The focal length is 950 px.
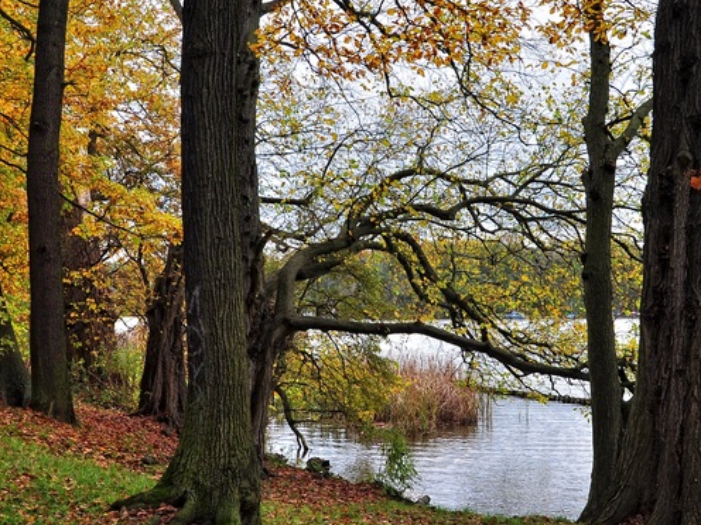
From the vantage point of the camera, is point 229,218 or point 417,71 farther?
point 417,71

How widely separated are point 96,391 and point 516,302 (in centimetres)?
1086

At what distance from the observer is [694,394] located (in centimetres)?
943

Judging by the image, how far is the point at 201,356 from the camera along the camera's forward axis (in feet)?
26.3

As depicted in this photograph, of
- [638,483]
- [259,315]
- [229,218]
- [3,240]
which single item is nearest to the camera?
[229,218]

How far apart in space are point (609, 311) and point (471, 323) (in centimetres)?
243

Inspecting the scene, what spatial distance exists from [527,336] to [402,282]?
2.55 m

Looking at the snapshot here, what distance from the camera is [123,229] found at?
15.5m

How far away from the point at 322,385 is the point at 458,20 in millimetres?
9381

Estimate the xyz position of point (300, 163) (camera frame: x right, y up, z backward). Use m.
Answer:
(-0.75, 1.52, -14.68)

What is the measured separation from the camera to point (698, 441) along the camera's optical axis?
9396mm

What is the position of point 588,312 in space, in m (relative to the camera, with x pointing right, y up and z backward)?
(3.19, -0.67, -12.55)

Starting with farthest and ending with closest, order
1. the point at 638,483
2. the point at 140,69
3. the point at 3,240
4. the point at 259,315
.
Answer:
the point at 3,240 > the point at 140,69 > the point at 259,315 > the point at 638,483

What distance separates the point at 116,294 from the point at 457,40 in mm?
12596

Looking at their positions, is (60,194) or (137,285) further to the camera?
(137,285)

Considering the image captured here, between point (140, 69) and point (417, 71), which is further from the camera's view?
point (140, 69)

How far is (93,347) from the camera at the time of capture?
21.8 m

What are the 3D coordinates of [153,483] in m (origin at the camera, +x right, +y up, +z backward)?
(-2.11, -2.38, -10.56)

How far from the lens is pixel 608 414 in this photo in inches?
494

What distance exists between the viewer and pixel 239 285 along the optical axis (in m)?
8.21

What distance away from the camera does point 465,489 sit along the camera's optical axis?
18994mm

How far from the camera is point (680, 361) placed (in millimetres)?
9486

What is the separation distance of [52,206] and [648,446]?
8907mm
